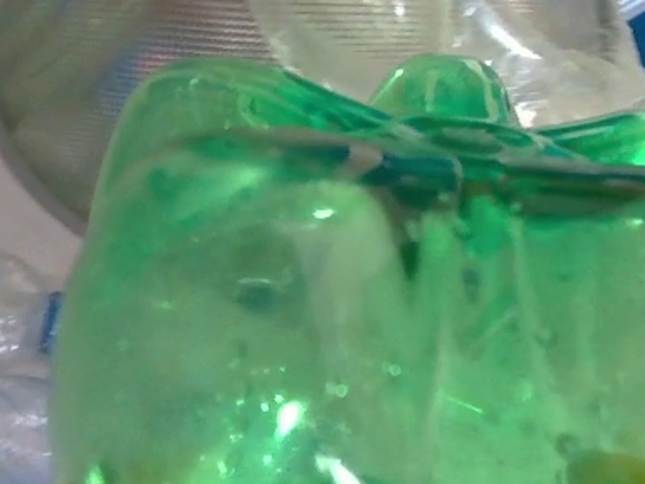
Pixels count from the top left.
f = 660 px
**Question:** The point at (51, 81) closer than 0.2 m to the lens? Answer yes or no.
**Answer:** no

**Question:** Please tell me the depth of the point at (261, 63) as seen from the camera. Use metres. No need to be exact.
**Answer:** 0.26 m.

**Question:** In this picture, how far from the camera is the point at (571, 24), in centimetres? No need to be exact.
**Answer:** 36 cm or so.

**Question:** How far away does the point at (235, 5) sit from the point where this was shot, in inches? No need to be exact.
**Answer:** That's 10 in.

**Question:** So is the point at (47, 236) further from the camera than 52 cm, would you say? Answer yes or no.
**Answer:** no

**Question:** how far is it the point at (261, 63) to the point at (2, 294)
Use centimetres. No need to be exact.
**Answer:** 16 cm

